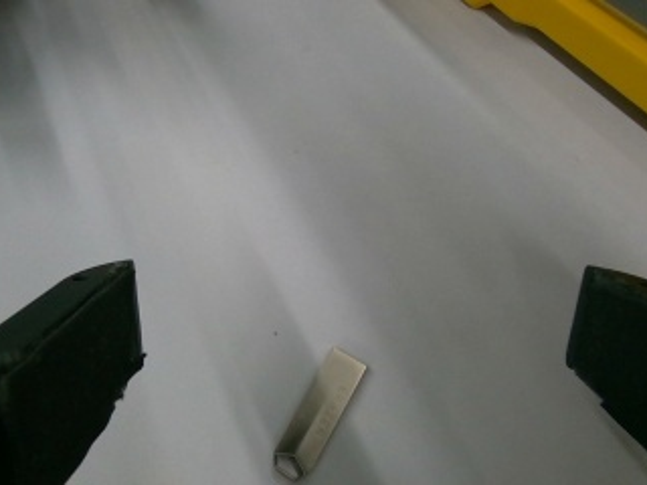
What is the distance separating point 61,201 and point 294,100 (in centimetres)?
10.5

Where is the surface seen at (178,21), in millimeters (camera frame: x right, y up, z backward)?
(-74, 113, -221)

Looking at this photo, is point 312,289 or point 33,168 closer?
point 312,289

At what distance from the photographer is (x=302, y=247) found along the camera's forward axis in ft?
0.52

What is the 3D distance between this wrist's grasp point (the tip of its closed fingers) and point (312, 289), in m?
0.04

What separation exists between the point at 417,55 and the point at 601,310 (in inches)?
5.85

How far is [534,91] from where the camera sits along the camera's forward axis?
0.597 feet

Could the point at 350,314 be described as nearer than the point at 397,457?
No

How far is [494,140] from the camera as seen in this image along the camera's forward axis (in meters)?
0.17

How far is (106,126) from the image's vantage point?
192mm

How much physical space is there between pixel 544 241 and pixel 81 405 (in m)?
0.14

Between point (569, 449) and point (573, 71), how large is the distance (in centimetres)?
14.7

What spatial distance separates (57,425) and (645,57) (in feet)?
0.65

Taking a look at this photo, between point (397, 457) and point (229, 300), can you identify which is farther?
point (229, 300)

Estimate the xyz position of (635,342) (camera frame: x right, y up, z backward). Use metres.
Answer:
(0.053, -0.017, -0.076)

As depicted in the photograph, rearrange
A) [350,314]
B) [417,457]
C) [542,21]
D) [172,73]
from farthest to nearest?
1. [172,73]
2. [542,21]
3. [350,314]
4. [417,457]

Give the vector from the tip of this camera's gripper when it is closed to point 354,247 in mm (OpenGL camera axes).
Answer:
(6, 5, -43)

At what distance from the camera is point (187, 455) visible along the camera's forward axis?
0.13 meters

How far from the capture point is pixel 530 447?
124mm

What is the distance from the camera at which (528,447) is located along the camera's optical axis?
124mm

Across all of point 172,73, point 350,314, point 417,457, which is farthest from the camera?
point 172,73

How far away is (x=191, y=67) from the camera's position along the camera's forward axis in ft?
0.67

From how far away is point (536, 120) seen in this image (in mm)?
175

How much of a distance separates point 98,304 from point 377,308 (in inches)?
3.65

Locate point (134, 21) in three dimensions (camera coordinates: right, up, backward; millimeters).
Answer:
(-98, 115, -224)

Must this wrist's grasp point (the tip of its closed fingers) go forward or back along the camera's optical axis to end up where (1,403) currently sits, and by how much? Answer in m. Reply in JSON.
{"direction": "back", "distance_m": 0.061}

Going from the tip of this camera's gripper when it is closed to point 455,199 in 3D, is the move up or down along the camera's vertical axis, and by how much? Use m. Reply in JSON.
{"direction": "up", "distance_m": 0.022}
